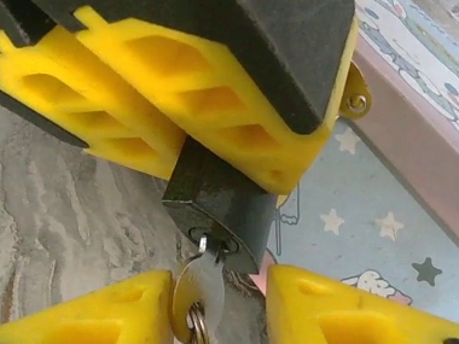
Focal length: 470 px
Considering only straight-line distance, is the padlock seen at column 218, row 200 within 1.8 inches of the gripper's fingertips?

yes

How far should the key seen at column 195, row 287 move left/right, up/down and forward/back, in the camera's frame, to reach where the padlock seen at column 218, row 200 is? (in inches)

0.2 inches right, then 0.7 inches up, then 0.0 inches forward

